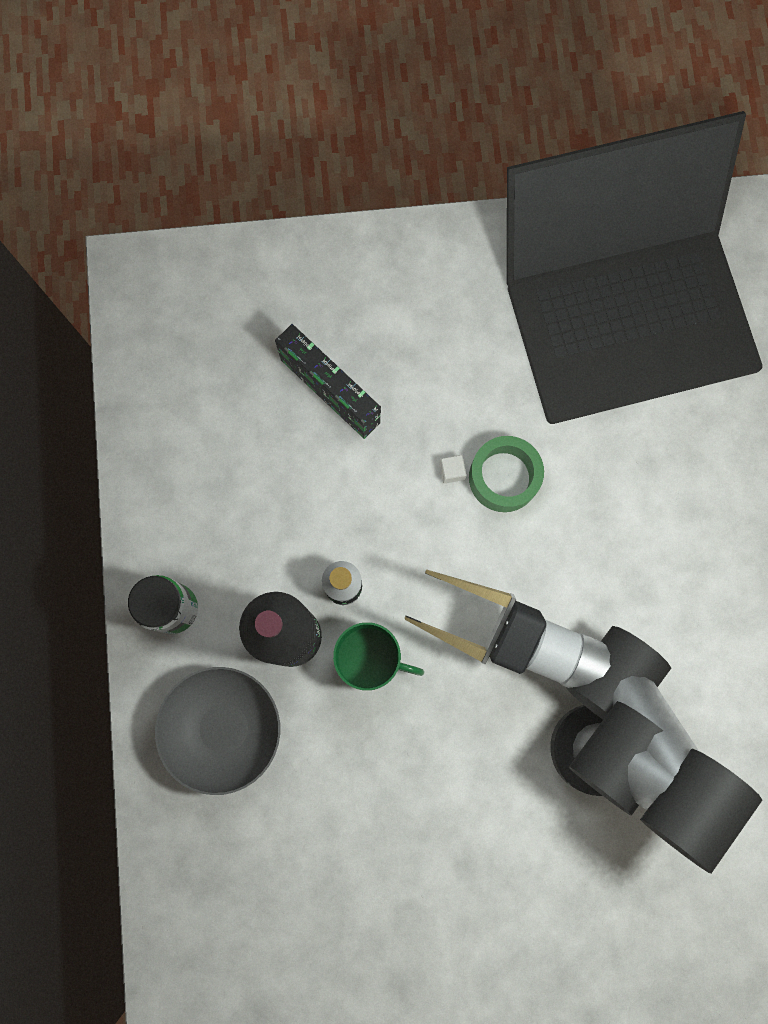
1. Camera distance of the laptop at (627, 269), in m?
1.50 meters.
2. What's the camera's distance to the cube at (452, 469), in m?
1.42 meters.
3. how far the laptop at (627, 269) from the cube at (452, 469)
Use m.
0.43 meters.
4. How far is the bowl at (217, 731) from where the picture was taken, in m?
1.38 meters.
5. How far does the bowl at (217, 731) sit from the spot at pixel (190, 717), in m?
0.04 meters.
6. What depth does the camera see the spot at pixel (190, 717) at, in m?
1.38 meters.
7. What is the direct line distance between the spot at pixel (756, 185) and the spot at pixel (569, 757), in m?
0.94 meters.
